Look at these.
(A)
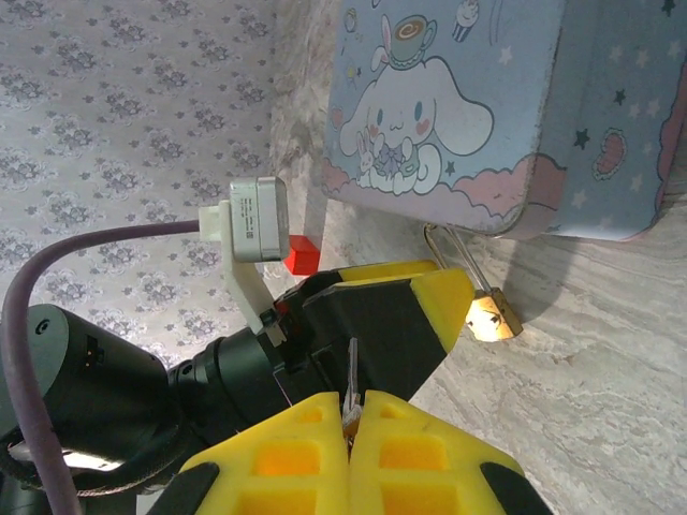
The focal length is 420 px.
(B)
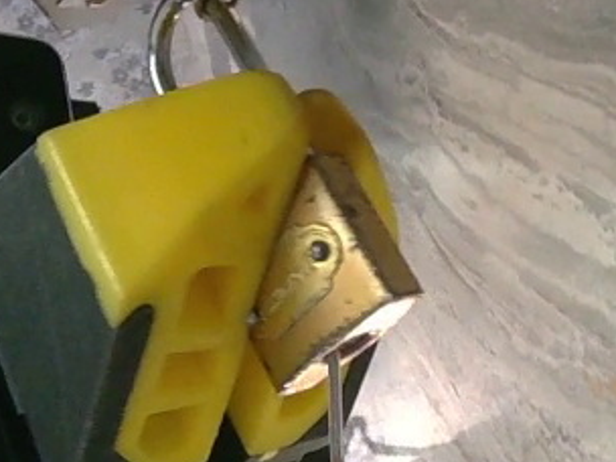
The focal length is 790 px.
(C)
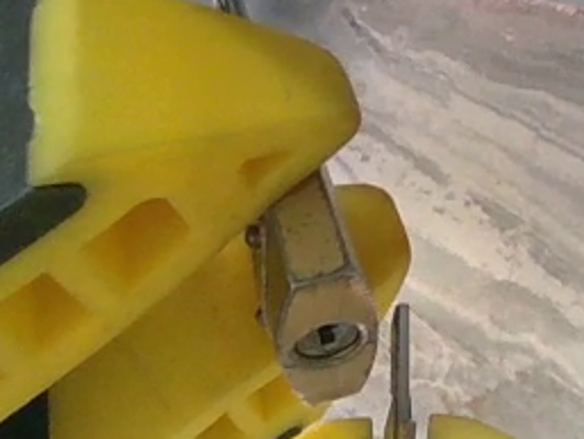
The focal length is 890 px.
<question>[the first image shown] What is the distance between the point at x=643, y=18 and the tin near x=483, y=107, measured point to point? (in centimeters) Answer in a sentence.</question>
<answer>They're about 5.5 centimetres apart.</answer>
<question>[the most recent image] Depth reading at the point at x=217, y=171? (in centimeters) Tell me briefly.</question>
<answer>Around 9.8 centimetres.</answer>
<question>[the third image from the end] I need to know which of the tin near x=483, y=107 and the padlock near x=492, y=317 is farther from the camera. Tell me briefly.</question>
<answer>The padlock, by depth.</answer>
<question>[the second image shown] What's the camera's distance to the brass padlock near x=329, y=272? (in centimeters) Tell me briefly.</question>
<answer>11.2 centimetres from the camera.</answer>
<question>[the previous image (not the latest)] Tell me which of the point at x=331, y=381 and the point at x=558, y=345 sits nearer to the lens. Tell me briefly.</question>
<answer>Closer: the point at x=331, y=381</answer>
